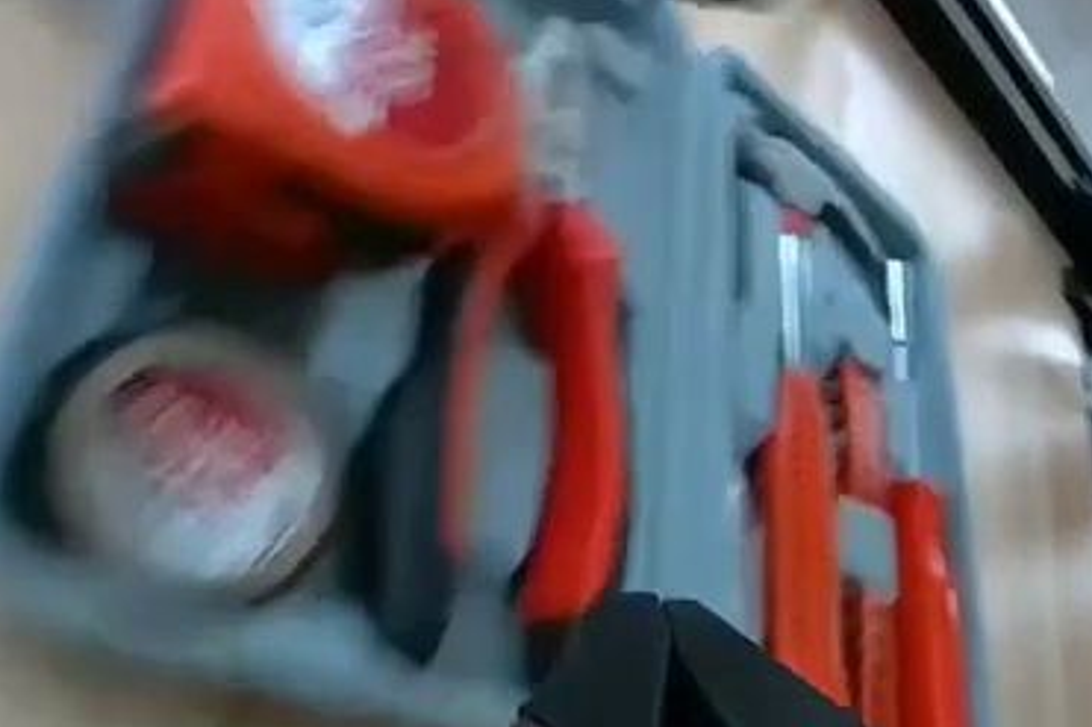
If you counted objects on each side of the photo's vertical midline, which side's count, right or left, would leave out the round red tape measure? right
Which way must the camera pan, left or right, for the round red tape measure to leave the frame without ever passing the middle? right
